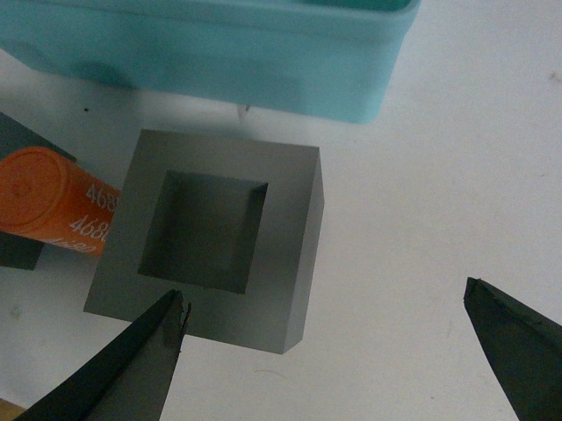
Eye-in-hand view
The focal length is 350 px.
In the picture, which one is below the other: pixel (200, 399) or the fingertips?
In the picture, pixel (200, 399) is below the fingertips.
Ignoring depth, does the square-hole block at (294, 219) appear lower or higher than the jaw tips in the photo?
In the photo, the square-hole block at (294, 219) appears higher than the jaw tips.
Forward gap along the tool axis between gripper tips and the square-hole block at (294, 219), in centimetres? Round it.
I'd say 6 centimetres.
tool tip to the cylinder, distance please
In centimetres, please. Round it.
Around 14 centimetres to the cylinder.
